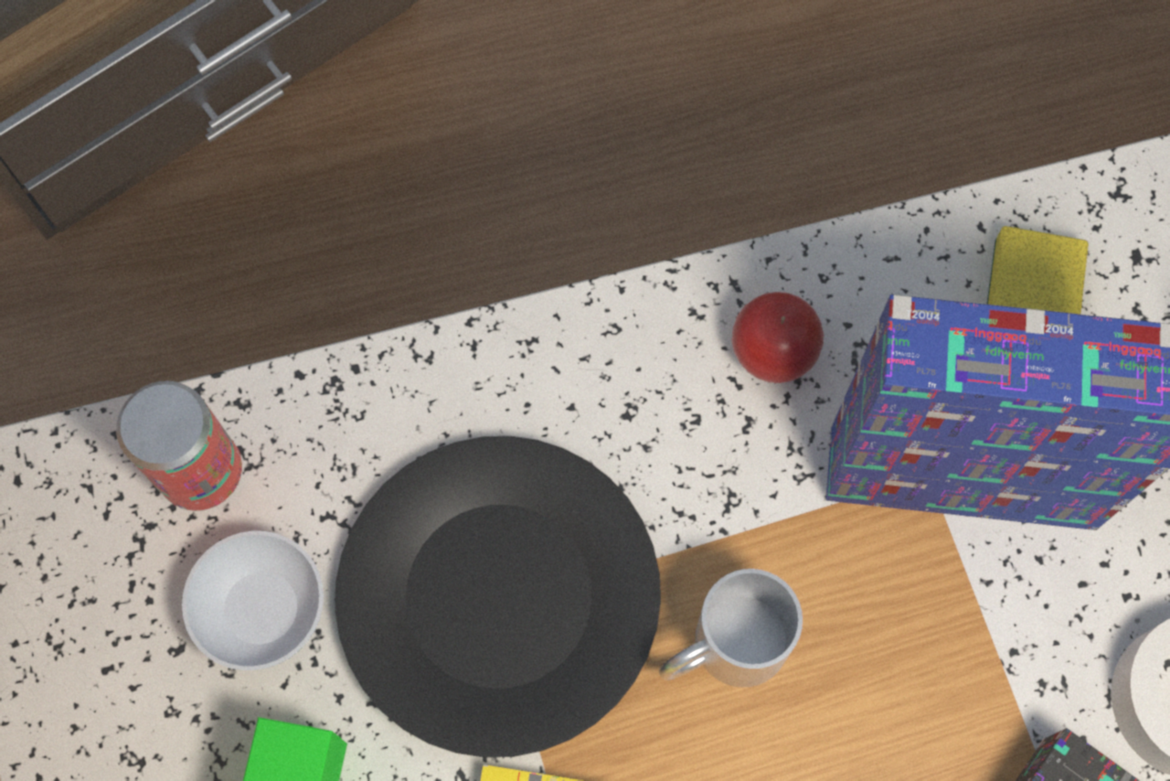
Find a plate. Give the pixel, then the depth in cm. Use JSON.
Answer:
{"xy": [497, 596], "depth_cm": 126.0}

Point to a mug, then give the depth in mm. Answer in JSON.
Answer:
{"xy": [742, 630], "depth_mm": 1250}

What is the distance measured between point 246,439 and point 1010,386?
0.59 metres

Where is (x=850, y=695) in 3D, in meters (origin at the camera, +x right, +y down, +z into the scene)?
(0.196, 0.225, 1.239)

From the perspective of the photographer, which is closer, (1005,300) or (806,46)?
(1005,300)

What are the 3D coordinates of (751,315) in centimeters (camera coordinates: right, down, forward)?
(12.6, -5.7, 127.3)

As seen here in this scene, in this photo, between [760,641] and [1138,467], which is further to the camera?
[760,641]

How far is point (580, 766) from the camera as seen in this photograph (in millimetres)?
1224

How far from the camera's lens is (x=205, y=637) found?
4.053 ft

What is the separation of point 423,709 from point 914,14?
1463mm

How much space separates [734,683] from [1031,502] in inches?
9.98

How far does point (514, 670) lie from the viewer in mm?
1242

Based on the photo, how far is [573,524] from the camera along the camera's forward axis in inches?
50.17

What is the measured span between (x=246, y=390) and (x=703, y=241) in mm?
1027

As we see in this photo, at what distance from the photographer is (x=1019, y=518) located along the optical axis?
4.159 feet

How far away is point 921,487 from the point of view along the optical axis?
48.11 inches

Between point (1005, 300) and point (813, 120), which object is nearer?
point (1005, 300)

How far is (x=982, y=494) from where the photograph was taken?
4.001 feet

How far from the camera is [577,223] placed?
2.24m
